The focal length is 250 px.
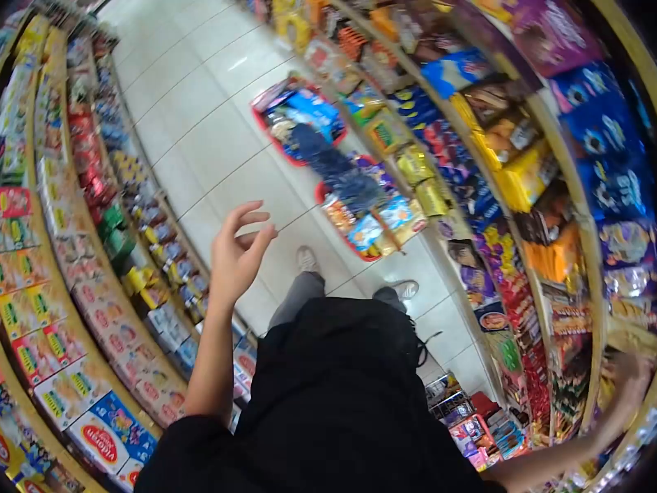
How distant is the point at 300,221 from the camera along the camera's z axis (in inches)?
47.78

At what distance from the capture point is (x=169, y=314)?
0.80 m

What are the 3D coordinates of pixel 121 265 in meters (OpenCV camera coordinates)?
(-0.823, 0.078, 0.759)

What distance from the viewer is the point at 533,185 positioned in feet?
1.31

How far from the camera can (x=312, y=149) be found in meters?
0.91

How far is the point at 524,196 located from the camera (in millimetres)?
404

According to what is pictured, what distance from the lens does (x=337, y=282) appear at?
124.8cm

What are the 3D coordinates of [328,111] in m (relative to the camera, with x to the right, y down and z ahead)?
(0.006, -0.530, 0.897)

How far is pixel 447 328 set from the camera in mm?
1168

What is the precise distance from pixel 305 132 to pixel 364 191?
0.35m

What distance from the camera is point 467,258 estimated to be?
3.146ft

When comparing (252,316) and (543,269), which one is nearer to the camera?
(543,269)

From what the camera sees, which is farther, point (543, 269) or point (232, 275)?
point (543, 269)

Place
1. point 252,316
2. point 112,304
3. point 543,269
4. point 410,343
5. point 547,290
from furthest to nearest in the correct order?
point 252,316
point 112,304
point 547,290
point 543,269
point 410,343

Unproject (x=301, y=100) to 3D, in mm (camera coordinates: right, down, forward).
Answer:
(-100, -573, 878)

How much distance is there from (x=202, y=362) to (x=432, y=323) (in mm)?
1153

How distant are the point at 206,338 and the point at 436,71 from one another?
66.7 centimetres

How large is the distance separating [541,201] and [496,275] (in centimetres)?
39.7

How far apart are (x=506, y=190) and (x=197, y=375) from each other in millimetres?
673

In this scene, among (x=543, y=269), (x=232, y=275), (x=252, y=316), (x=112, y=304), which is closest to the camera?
(x=232, y=275)

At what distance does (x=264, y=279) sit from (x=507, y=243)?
1.07 meters

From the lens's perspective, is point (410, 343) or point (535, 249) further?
point (535, 249)

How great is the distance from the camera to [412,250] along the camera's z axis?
125.3cm
